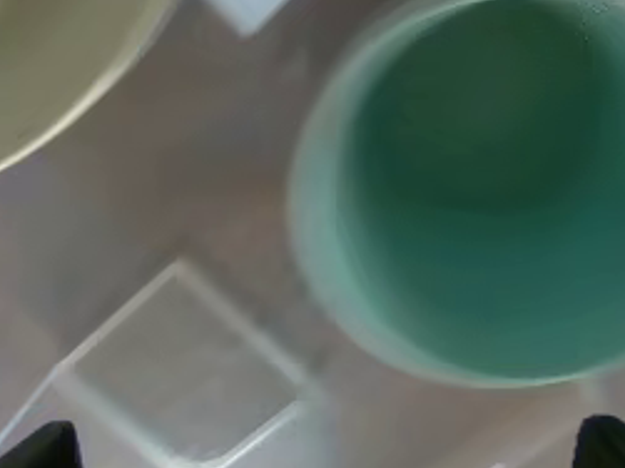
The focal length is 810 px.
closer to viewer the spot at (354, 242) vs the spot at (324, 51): the spot at (354, 242)
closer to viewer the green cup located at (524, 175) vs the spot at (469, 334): the spot at (469, 334)
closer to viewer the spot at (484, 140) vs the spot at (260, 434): the spot at (484, 140)
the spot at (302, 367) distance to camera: 0.311 m
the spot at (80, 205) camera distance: 0.290 m
